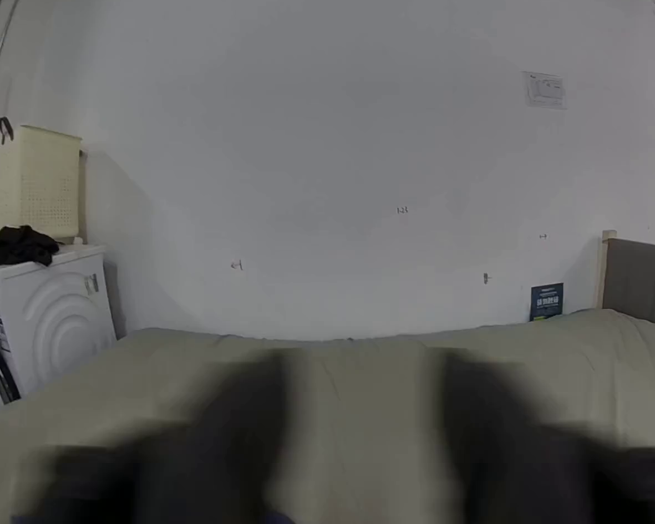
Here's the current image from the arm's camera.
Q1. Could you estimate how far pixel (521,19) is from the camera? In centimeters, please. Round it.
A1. 94 cm

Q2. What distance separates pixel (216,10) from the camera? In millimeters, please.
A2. 1053 mm

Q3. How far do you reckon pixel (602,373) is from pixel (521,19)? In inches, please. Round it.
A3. 58 in

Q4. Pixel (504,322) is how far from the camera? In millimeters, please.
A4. 1198 mm

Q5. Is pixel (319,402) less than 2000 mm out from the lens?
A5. yes

